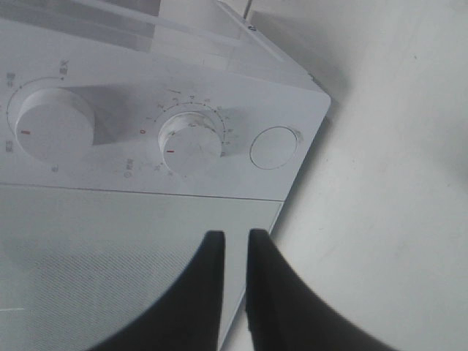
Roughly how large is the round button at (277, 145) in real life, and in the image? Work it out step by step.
Physical span ≈ 3.5 cm
Edge pixels: (251, 159), (295, 136)
Apparent span = √((295 − 251)² + (159 − 136)²) = 50 px
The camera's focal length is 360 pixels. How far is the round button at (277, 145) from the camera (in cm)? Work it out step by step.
Depth = focal length × physical span ÷ apparent span = 360 × 3.5 ÷ 50 = 25.2 cm
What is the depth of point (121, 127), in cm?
21.6
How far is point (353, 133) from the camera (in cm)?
25.0
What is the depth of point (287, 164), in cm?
26.9
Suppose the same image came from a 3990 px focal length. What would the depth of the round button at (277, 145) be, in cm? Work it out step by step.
Depth = focal length × physical span ÷ apparent span = 3990 × 3.5 ÷ 50 = 279.3 cm
